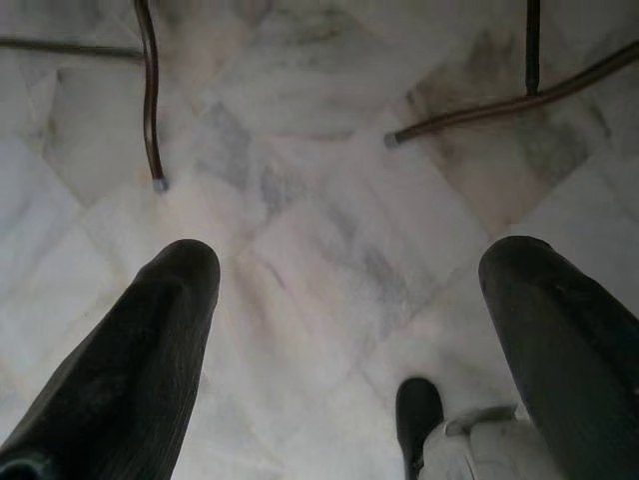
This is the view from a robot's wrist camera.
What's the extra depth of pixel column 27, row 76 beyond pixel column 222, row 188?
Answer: Around 14.3 centimetres
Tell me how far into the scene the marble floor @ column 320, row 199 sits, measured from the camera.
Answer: Around 69.8 centimetres
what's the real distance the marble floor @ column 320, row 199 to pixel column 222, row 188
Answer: Around 18.0 centimetres
